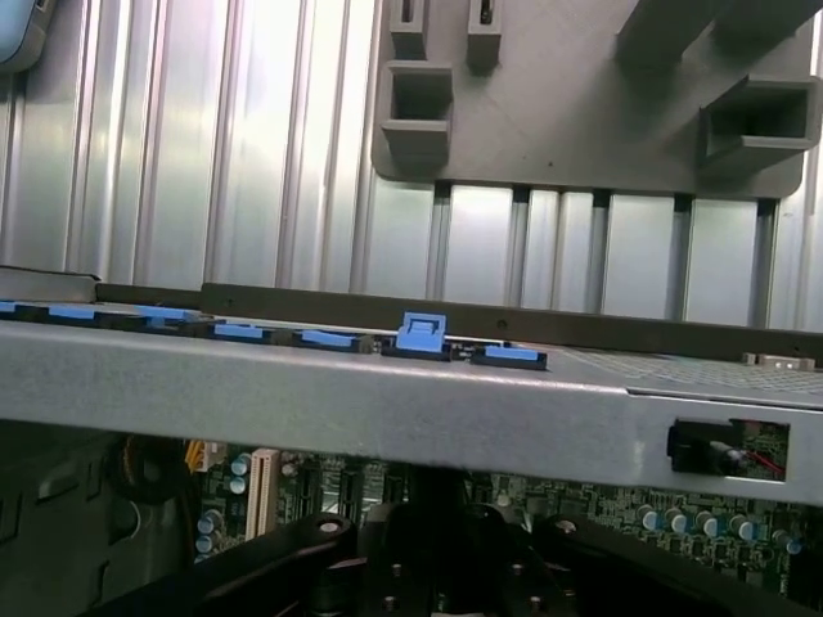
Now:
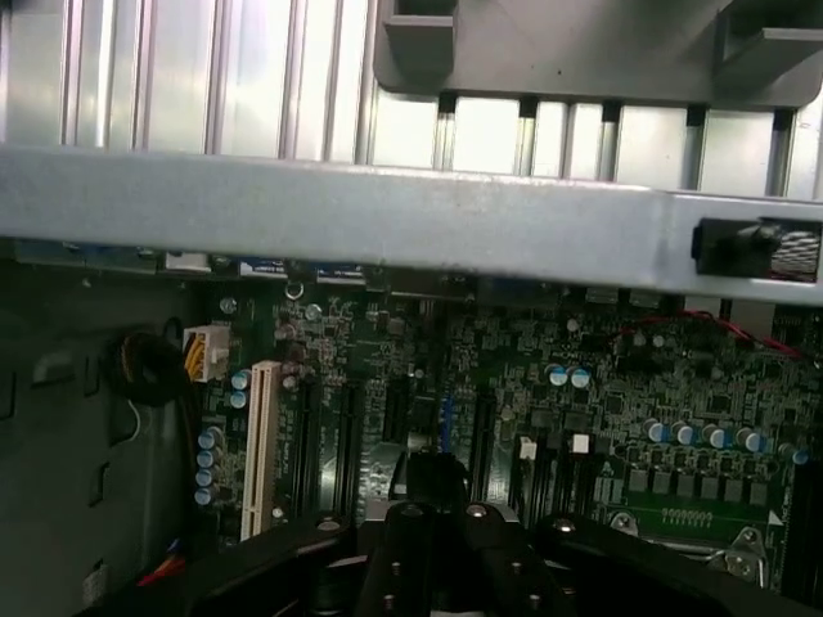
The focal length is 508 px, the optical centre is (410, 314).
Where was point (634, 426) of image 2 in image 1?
[628, 512]
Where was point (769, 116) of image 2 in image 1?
[753, 205]
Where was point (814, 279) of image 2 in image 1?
[783, 476]
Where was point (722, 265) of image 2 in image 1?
[696, 465]
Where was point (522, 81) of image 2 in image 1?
[515, 172]
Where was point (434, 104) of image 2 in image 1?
[430, 191]
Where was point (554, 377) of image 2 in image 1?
hidden
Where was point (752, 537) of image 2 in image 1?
out of view
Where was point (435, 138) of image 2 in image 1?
[431, 222]
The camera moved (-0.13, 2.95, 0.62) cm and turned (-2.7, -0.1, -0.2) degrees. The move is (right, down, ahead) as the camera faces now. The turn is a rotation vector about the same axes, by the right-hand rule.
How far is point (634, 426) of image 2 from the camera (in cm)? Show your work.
Same point in image 1: (628, 512)
Lens distortion: small
Without the rotation = (628, 512) rotated by (2.7, 0.1, 0.2) degrees = (625, 486)
Parallax in y = 486 - 426 = 60 px
Pixels from centre = 486 - 314 = 172 px
Depth = (focal length × move down - pixels from centre × move ahead) / parallax = (508 × 2.95 - 172 × 0.62) / 60 = (1498.6 - 106.64) / 60 = 1391.96 / 60 = 23.2 cm
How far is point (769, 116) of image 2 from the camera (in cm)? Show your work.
Same point in image 1: (753, 205)
Lens distortion: small
Without the rotation = (753, 205) rotated by (2.7, 0.1, 0.2) degrees = (759, 181)
Parallax in y = 181 - 116 = 65 px
Pixels from centre = 181 - 314 = -133 px
Depth = (focal length × move down - pixels from centre × move ahead) / parallax = (508 × 2.95 - (-133) × 0.62) / 65 = (1498.6 - (-82.46)) / 65 = 1581.06 / 65 = 24.3 cm
